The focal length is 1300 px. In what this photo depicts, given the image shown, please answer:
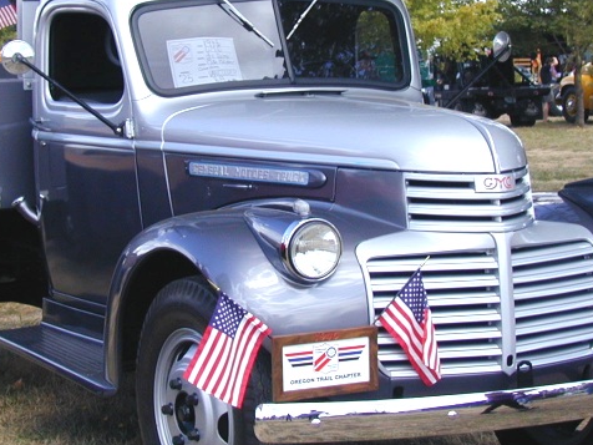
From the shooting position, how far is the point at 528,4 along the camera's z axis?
37.0 meters

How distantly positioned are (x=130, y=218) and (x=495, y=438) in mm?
1896

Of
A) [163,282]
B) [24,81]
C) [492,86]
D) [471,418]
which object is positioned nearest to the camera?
[471,418]

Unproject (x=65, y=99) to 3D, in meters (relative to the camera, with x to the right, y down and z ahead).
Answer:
(-1.02, -0.54, 5.67)

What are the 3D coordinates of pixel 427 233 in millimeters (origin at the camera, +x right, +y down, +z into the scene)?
(428, 36, 4262)

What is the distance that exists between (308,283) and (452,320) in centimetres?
50

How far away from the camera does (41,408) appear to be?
6315mm

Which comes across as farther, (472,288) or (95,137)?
(95,137)

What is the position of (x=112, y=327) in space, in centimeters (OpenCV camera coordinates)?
(-67, 38, 473)

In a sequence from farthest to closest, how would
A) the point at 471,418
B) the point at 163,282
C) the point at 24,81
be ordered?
the point at 24,81 → the point at 163,282 → the point at 471,418

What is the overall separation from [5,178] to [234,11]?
135 cm

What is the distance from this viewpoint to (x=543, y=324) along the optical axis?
4391 millimetres

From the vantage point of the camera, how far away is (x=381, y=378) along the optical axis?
414 centimetres

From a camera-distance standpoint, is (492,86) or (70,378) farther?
(492,86)

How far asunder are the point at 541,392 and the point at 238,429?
96 centimetres

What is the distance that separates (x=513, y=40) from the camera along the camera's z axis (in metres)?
38.8

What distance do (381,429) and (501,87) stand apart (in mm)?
27741

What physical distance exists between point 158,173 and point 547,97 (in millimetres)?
28755

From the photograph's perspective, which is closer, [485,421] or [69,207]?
[485,421]

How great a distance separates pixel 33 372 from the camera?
7.16m

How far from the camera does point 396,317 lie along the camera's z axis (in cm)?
409

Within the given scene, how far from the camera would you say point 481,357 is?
426 cm

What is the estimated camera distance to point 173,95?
5193 millimetres
